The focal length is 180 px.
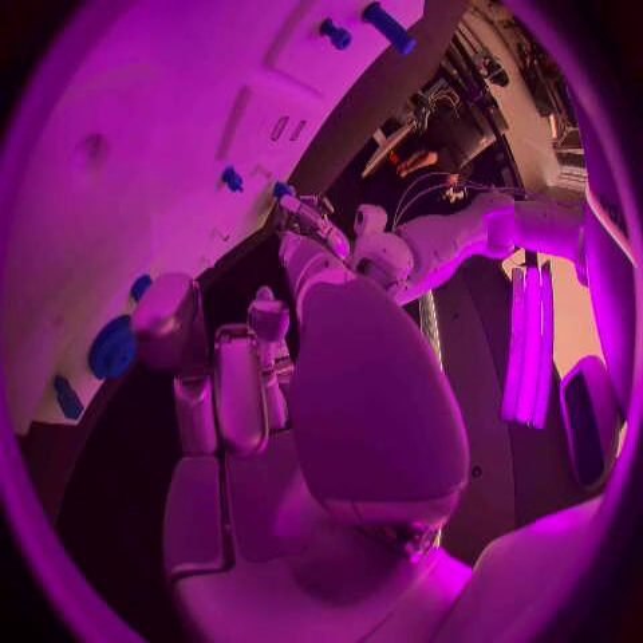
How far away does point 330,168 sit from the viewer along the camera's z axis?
1.448 ft

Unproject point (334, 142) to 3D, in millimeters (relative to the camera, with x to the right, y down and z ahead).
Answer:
(37, -291, 299)

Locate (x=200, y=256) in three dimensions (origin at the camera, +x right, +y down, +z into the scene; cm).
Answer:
(-15.3, -6.7, 20.3)

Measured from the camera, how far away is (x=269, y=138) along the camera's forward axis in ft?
0.457

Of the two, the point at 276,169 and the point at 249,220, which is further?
the point at 249,220

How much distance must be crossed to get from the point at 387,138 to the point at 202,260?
1.634 meters

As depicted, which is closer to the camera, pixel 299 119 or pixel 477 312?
pixel 299 119

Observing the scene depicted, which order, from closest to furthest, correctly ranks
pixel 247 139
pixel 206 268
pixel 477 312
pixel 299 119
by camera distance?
pixel 247 139 < pixel 299 119 < pixel 206 268 < pixel 477 312

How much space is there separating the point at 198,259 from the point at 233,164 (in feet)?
0.389

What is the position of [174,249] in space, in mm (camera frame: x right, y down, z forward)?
(-141, -56, 141)

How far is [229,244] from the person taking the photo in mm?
266

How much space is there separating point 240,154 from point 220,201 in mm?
53

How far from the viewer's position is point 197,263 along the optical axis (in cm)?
20.7

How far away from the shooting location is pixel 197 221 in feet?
0.487

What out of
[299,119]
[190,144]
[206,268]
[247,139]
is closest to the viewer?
[190,144]

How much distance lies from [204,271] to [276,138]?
0.628 feet

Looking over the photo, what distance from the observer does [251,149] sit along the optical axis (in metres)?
0.131

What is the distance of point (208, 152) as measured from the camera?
0.097 m

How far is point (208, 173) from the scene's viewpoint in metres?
0.115

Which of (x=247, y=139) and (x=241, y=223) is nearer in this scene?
(x=247, y=139)

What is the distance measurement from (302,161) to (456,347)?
209.3 centimetres

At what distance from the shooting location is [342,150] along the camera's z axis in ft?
1.281

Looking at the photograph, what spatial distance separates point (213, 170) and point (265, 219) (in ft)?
0.751
